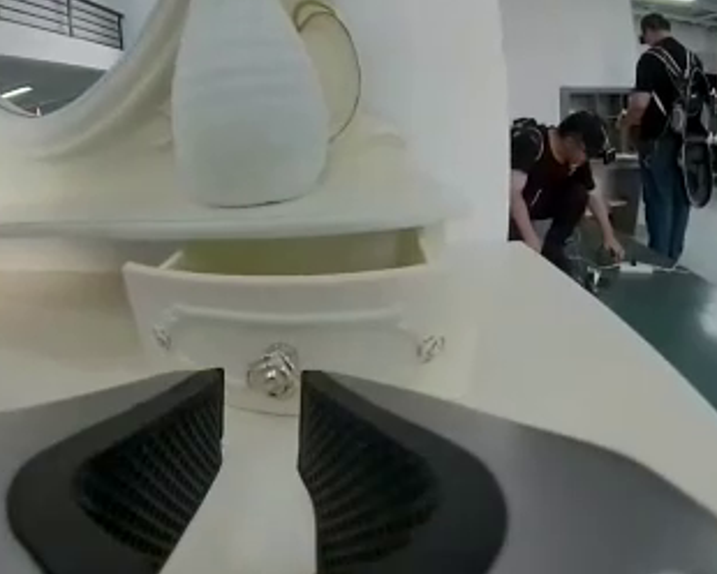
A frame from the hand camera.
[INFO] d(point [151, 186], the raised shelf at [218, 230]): 0.20 m
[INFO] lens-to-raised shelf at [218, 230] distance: 0.20 m
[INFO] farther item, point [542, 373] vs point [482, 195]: Point [482, 195]
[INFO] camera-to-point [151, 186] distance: 0.33 m
